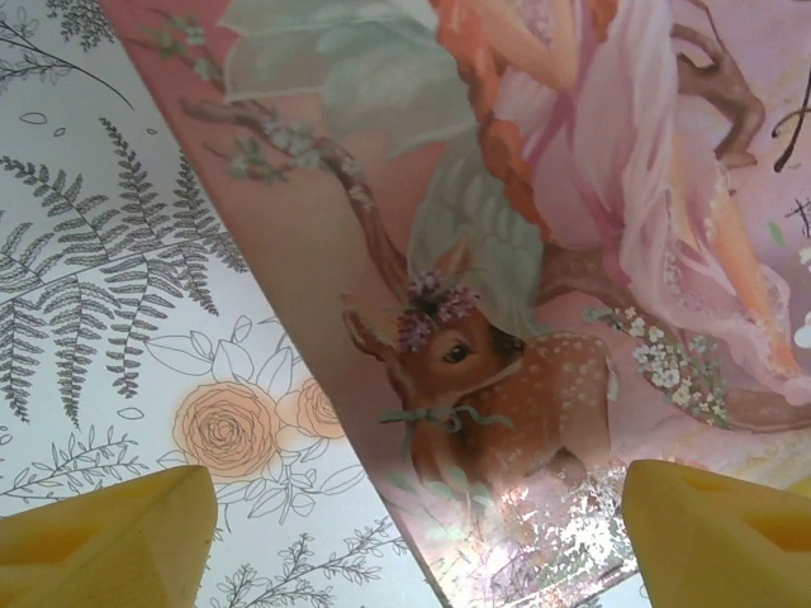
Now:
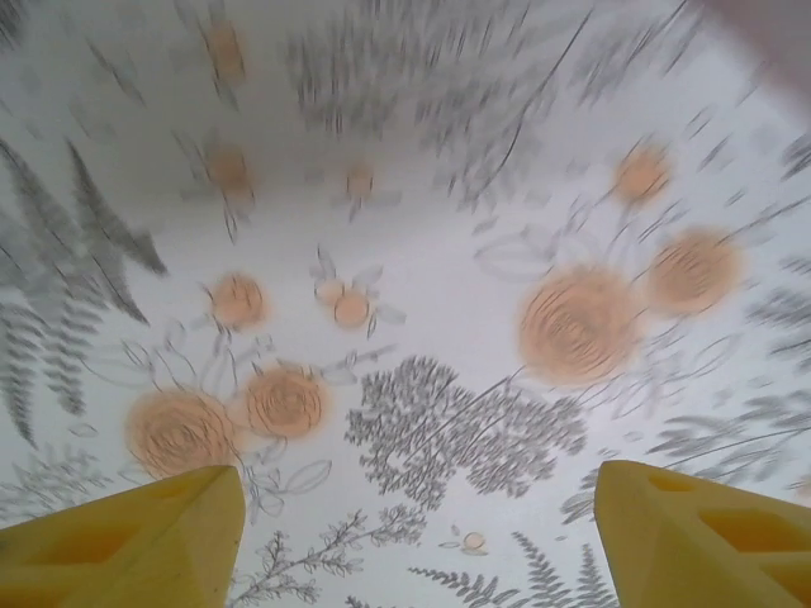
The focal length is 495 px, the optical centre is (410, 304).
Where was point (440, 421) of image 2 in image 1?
hidden
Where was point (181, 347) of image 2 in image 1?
[246, 342]
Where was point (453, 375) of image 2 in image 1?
hidden
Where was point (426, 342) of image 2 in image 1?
hidden
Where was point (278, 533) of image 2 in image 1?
[303, 535]
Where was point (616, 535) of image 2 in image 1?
on the gripper
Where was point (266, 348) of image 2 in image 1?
hidden
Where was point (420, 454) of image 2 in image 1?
hidden
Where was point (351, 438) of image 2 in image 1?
hidden
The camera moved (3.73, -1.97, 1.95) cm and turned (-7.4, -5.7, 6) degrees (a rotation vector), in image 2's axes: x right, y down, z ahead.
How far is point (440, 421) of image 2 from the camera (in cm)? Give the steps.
In image 1: hidden, so can't triangulate
Depth ≈ 17.8 cm
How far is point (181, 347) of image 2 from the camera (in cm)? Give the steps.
In image 1: (246, 342)
Lens distortion: small
With the camera's turn undone = (246, 342) rotated by (7.4, 5.7, -6) degrees = (301, 292)
Disparity in x = 301 - 181 = 120 px
Pixels from centre = 301 - 410 = -109 px
Depth = (focal length · move right - pixels from centre · move ahead) / disparity = (495 · 3.73 - (-109) · 1.95) / 120 = (1846.35 - (-212.55)) / 120 = 2058.9 / 120 = 17.2 cm
